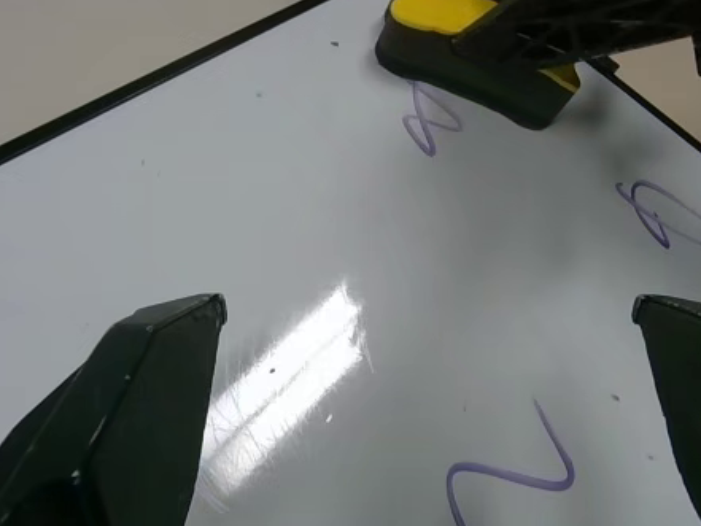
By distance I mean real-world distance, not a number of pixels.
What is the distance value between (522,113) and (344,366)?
0.118 meters

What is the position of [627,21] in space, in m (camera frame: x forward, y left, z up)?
(0.172, -0.078, 0.068)

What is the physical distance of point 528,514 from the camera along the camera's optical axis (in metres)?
0.138

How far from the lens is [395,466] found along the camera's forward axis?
0.137 m

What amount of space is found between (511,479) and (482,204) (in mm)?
84

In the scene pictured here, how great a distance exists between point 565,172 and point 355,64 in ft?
0.262

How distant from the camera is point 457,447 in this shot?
14.3 centimetres

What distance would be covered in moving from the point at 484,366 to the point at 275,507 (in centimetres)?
6.3

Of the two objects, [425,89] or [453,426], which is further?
[425,89]

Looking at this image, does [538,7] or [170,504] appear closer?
[170,504]

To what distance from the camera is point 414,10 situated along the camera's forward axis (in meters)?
0.189

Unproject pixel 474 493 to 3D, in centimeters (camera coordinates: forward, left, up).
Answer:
(13.8, -2.8, -5.1)

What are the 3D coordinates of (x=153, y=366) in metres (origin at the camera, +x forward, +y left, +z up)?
(0.075, 0.023, -0.012)

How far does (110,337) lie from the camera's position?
8.0cm

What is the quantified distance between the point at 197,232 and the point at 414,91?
97 millimetres

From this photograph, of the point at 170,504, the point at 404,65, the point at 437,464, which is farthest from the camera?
the point at 404,65

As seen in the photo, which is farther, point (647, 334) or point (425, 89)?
point (425, 89)

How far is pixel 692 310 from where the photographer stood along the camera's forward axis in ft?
0.291

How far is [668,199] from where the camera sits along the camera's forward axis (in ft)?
0.725

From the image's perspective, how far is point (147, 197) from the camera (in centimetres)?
15.2

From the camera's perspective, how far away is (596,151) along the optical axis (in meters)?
0.222

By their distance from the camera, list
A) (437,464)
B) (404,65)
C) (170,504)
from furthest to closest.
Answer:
(404,65) → (437,464) → (170,504)

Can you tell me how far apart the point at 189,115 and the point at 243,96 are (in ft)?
0.064
